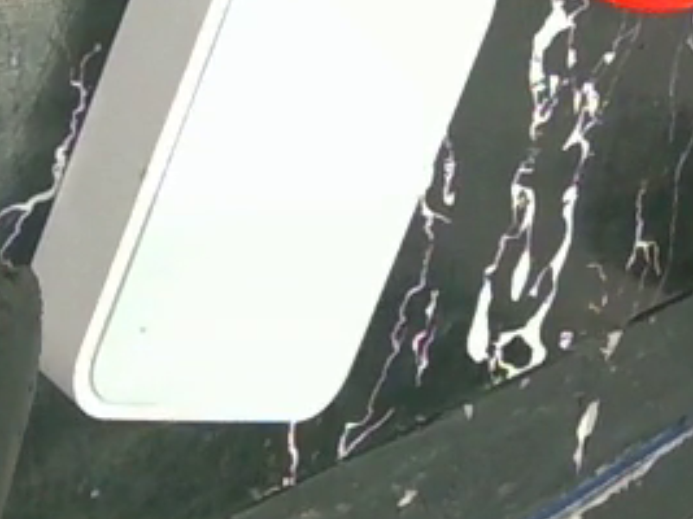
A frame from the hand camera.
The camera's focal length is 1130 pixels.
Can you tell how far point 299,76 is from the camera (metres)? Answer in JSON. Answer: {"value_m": 0.197}
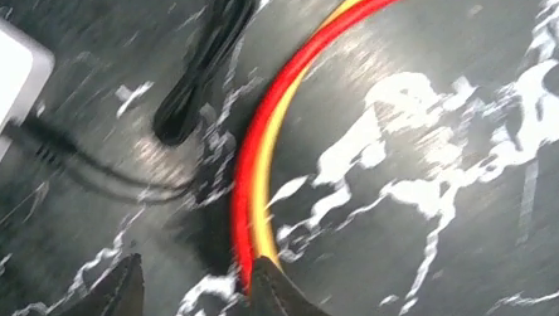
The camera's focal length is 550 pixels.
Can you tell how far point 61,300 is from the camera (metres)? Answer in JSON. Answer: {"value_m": 0.213}
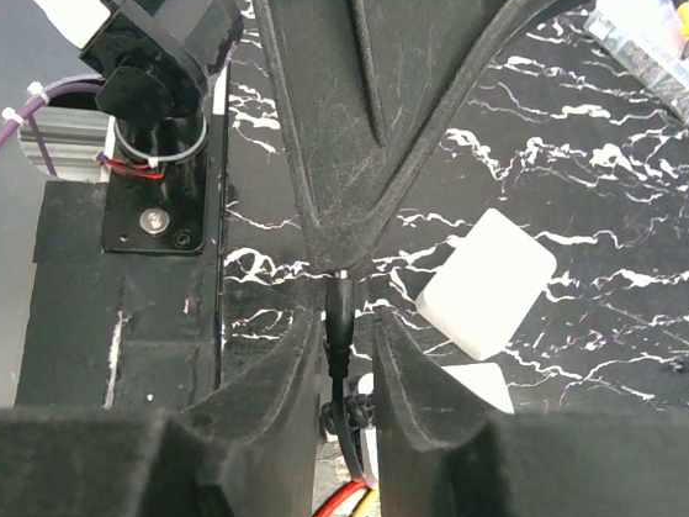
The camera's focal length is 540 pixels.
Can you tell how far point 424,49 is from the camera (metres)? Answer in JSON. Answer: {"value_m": 0.129}
